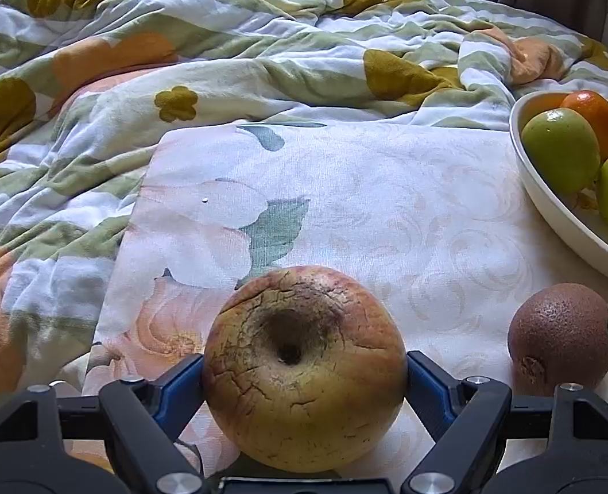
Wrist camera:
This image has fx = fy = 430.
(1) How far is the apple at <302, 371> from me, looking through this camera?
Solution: Around 11.7cm
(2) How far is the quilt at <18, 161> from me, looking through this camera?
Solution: Around 59.6cm
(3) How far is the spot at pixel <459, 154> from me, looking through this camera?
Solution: Around 27.9cm
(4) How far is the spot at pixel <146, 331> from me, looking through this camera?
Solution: Around 19.1cm
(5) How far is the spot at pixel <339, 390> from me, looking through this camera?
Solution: Around 11.3cm
